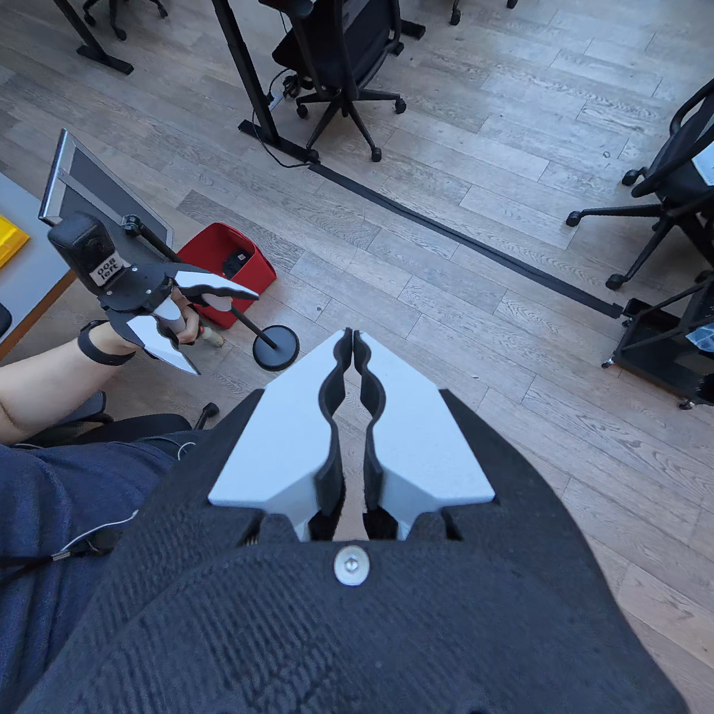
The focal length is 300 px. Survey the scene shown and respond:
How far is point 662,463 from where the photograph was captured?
4.071 ft

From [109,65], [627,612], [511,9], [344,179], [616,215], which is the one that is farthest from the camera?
[109,65]

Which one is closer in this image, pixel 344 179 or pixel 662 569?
pixel 662 569

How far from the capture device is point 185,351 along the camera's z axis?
5.285 ft

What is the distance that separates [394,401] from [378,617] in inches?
2.09

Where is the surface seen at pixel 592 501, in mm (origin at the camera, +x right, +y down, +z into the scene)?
(969, 596, 1232)

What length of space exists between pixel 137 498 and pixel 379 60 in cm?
207.9

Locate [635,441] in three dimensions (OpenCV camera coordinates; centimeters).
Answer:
(118.2, 35.9, 127.2)

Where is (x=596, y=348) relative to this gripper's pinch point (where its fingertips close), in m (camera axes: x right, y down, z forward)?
(1.113, -0.026, 1.237)

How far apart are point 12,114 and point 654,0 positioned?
14.873ft

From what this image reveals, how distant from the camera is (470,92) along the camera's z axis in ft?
6.138

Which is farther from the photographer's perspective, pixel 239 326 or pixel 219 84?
pixel 219 84

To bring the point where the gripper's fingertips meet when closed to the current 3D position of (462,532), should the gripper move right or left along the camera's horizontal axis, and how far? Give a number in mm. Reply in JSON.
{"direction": "right", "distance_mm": 22}

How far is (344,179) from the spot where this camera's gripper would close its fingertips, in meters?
1.959

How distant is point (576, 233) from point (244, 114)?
220.1cm

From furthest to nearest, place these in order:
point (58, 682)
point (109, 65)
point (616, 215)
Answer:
1. point (109, 65)
2. point (616, 215)
3. point (58, 682)

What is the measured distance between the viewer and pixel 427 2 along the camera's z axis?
2.122 meters

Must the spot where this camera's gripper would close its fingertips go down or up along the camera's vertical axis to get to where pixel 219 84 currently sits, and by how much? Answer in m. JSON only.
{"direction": "up", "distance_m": 1.919}

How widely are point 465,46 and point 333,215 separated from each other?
1508 mm

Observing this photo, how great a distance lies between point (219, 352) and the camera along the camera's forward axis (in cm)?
158.9

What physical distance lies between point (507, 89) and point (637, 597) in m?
2.664

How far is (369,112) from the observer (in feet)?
6.291

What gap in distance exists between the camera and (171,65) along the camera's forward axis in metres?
2.232

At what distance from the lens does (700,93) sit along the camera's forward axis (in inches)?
45.38

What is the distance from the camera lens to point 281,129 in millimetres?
1962

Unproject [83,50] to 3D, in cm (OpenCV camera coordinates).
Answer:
(-212.3, -238.6, 232.8)

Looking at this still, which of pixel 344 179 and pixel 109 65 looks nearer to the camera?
pixel 344 179
